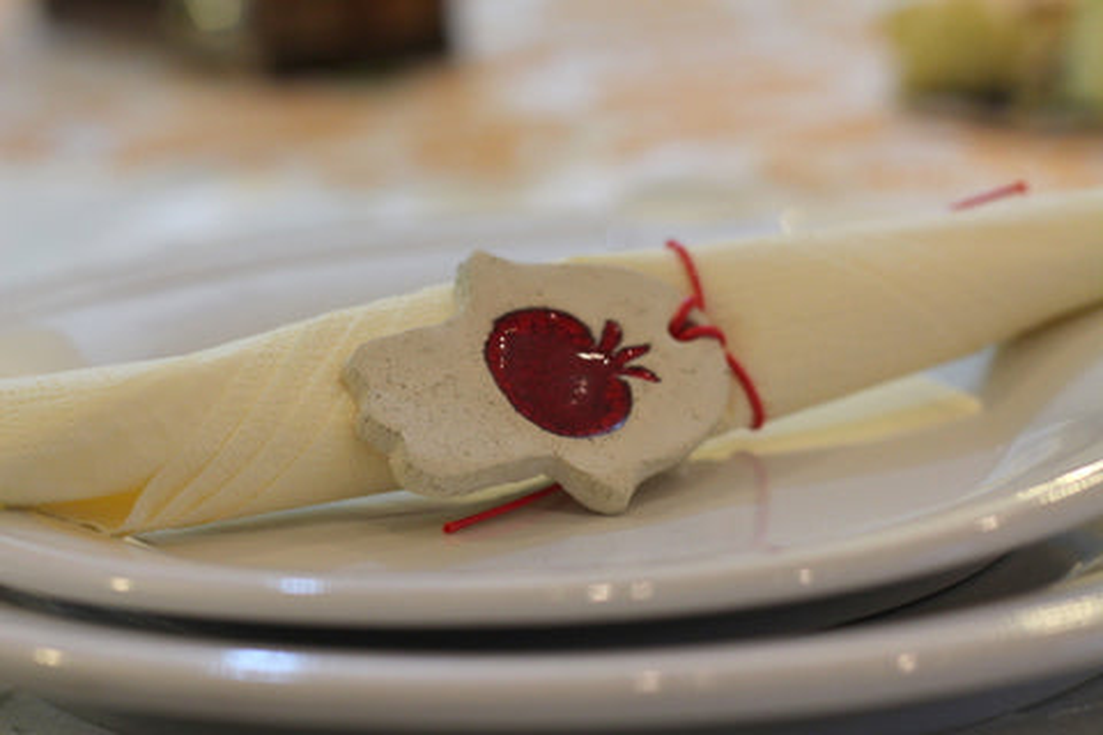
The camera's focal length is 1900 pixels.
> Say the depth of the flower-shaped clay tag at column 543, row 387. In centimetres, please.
It's about 29.6 centimetres away.
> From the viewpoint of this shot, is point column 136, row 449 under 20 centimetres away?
Nope.
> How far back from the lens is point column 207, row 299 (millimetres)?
I'd estimate 374 millimetres.
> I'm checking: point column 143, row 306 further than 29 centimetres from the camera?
Yep.
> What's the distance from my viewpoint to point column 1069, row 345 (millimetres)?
Looks like 334 millimetres.
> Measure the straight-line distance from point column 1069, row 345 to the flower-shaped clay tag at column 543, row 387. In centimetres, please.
Roughly 10.0 centimetres.
